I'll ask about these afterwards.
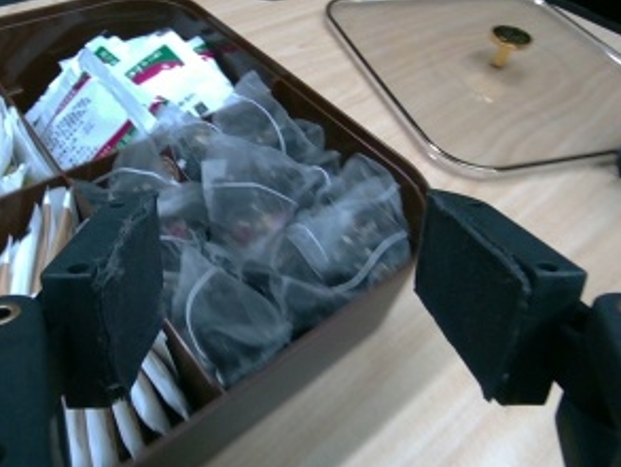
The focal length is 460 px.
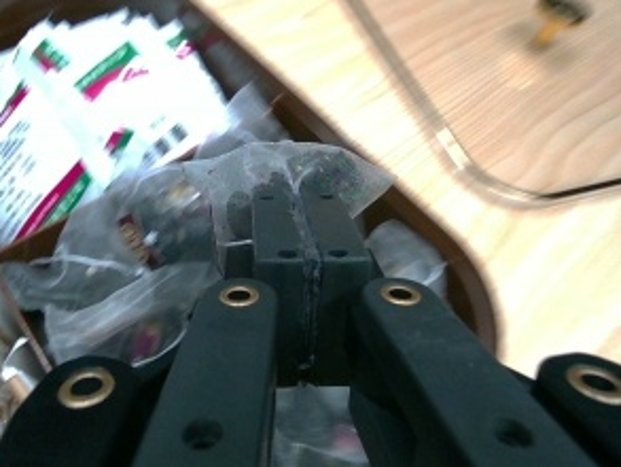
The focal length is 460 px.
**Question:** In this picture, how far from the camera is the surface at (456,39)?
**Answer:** about 336 millimeters

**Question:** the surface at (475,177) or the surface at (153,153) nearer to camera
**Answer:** the surface at (153,153)

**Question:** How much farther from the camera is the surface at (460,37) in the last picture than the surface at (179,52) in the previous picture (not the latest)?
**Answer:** 74 millimeters

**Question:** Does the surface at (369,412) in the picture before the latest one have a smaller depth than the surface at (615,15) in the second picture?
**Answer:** yes

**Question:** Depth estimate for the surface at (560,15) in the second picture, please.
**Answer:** about 316 millimeters

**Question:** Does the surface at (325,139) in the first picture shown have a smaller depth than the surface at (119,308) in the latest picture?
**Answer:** no

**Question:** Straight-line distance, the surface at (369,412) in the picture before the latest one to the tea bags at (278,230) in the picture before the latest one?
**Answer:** about 89 millimeters

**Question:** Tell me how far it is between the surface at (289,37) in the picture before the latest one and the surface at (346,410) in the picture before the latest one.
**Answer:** about 318 millimeters

